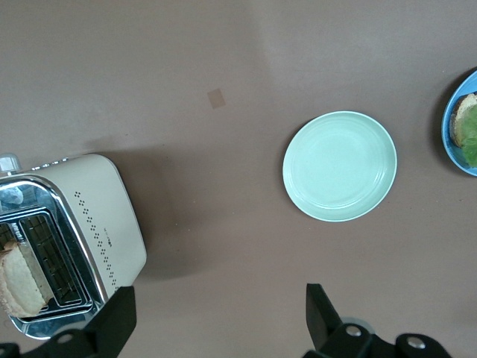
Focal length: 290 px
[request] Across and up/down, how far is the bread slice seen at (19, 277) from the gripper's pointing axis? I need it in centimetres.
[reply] Left by 28.1 cm / down by 8.1 cm.
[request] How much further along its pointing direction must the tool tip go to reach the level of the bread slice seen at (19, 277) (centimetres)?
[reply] Approximately 20.6 cm.
